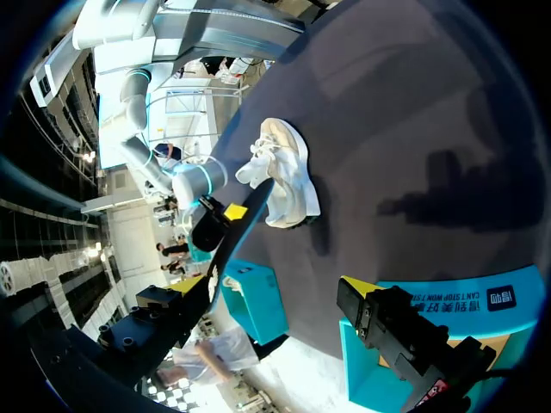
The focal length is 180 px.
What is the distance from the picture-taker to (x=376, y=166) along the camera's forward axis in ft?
0.936

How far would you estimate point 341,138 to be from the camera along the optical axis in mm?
333

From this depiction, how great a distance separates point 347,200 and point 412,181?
0.145m

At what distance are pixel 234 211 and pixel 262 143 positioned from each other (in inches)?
7.76

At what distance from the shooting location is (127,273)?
5.174 m

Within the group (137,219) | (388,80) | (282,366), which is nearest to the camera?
(388,80)

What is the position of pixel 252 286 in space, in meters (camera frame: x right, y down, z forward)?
(-0.074, 0.264, 0.595)

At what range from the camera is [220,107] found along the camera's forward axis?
8.702ft

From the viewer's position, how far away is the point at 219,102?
2677 millimetres

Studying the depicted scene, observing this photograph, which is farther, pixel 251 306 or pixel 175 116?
pixel 175 116

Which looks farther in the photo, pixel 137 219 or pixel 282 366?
pixel 137 219

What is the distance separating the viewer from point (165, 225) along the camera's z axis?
6.250 m

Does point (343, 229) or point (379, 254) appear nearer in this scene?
point (379, 254)

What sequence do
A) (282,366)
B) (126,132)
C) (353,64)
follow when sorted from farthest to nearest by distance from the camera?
1. (282,366)
2. (126,132)
3. (353,64)

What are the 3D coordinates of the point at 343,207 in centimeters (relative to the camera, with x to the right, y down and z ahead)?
(14.7, -0.6, 36.4)

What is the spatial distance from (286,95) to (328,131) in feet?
0.596

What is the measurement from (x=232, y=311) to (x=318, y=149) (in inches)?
35.34

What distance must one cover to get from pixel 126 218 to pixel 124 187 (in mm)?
1262

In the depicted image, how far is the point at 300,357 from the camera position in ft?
7.077

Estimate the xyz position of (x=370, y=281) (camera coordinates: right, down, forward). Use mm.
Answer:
(206, 152, 328)

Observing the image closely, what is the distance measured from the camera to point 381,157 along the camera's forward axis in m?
0.273

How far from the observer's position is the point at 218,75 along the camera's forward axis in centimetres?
197.3

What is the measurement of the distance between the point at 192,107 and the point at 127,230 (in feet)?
18.105
